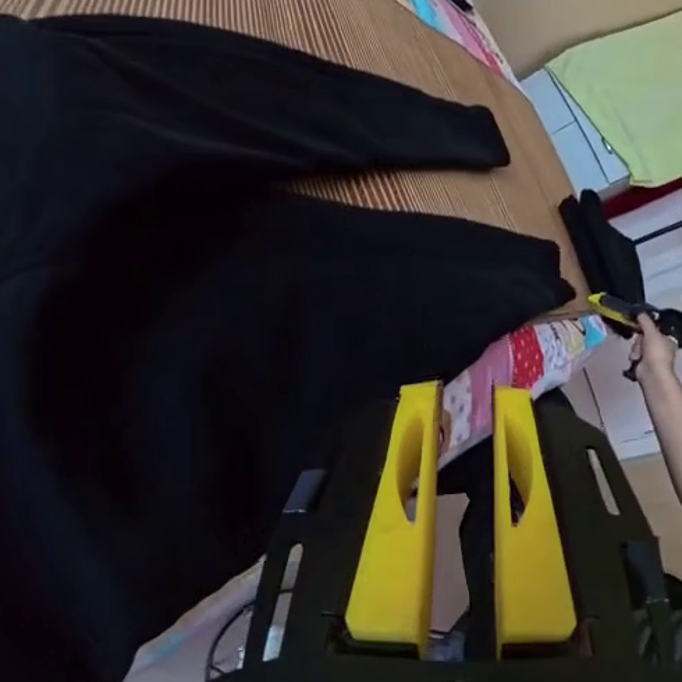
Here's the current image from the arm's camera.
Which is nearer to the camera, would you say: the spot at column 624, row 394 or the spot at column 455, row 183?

the spot at column 455, row 183

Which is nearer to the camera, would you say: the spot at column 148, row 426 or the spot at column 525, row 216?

the spot at column 148, row 426

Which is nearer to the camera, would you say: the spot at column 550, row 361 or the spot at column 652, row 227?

the spot at column 550, row 361

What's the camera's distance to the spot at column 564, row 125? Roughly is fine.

187 centimeters

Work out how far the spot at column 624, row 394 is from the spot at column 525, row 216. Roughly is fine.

224 centimeters

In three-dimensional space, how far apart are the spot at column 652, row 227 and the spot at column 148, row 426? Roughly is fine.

272 centimeters

